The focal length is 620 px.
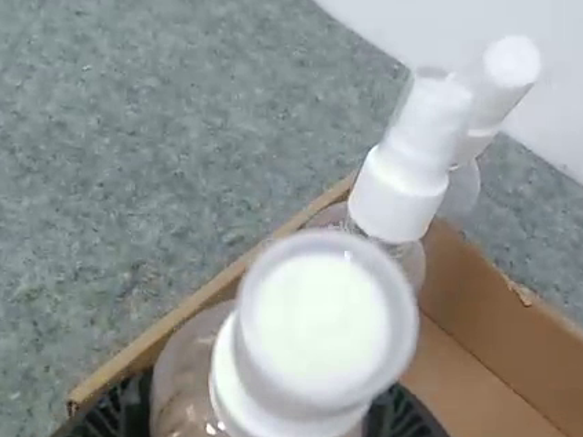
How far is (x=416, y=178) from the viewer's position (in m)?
0.176

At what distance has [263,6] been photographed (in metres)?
0.448

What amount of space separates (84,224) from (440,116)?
231 mm

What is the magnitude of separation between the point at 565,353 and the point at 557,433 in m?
0.045

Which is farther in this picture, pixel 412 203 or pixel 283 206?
pixel 283 206

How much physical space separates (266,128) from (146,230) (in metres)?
0.105

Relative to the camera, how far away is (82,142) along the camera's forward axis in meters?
0.363

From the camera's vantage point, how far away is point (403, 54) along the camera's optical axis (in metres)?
0.436

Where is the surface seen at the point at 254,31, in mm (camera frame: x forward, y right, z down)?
(435, -26, -127)

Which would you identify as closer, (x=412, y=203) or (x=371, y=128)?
(x=412, y=203)

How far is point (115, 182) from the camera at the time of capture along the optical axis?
13.89 inches

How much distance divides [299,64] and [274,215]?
0.395 feet

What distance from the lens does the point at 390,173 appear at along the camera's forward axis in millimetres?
176

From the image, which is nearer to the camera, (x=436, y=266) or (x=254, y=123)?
(x=436, y=266)

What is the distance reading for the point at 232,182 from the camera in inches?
14.52

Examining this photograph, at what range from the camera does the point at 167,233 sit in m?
0.341

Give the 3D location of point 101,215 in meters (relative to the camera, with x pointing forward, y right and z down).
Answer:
(0.343, -0.105, -0.001)
